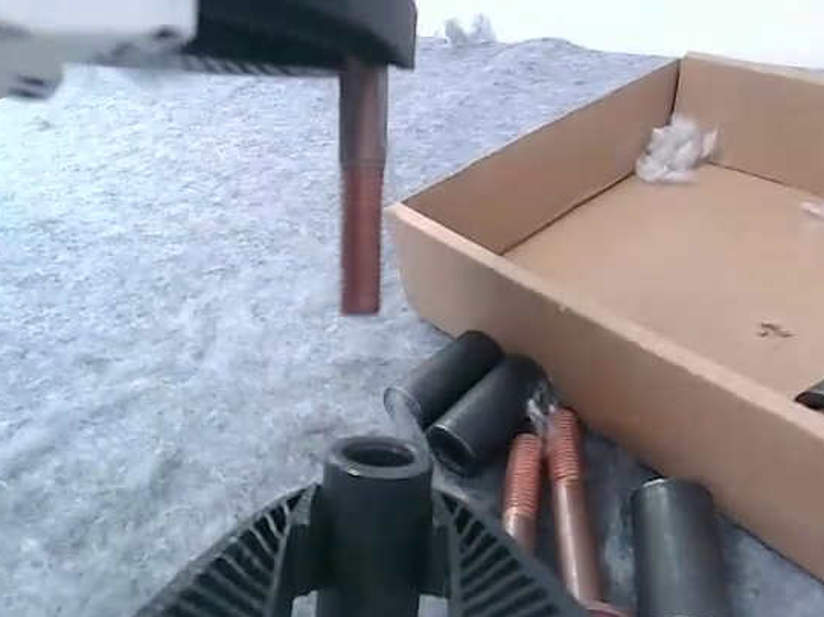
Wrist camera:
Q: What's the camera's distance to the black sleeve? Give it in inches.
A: About 4.3 in
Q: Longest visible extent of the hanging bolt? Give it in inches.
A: About 1.8 in
